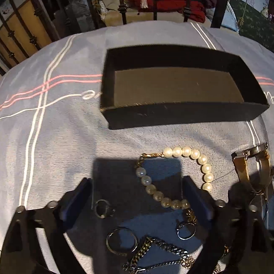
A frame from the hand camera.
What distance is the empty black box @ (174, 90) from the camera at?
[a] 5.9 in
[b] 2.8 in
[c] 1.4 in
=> [a] 5.9 in
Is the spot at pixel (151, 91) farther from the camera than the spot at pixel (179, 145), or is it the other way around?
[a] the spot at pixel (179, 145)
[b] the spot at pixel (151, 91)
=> [b] the spot at pixel (151, 91)
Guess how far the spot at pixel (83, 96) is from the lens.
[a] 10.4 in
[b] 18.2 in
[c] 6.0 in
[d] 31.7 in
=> [c] 6.0 in
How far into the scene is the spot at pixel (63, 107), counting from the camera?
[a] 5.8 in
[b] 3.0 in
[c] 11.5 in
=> [a] 5.8 in
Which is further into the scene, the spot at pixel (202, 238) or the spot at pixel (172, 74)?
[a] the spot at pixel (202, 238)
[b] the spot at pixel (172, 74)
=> [b] the spot at pixel (172, 74)
